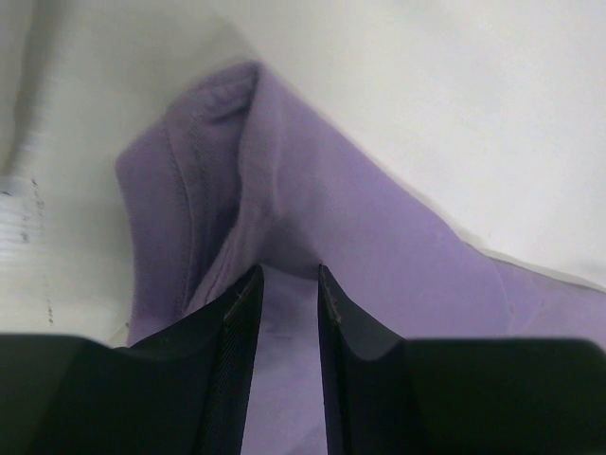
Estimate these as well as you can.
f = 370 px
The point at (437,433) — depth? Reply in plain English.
29 mm, roughly.
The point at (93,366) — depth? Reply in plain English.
37 mm, roughly.
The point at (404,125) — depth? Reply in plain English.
155 mm, roughly.
